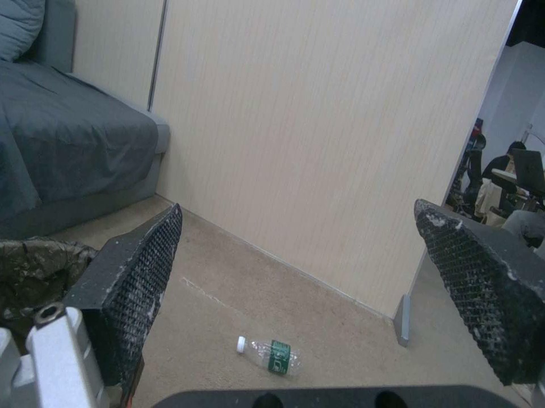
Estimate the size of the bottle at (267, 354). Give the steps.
True size: about 19.7 cm
Opposite edges: (237, 344), (300, 365)
Size in pixels = sqrt((300 - 237)^2 + (365 - 344)^2) = 66 px
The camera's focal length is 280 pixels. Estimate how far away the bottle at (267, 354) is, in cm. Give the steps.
Distance from the camera = focal length * true size / size in pixels = 280 * 19.7 / 66 = 83.6 cm
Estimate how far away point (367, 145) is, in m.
1.131
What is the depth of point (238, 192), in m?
1.316
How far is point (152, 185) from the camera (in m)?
1.363
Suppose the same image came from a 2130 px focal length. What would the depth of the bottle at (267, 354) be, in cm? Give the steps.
Distance from the camera = focal length * true size / size in pixels = 2130 * 19.7 / 66 = 635.8 cm
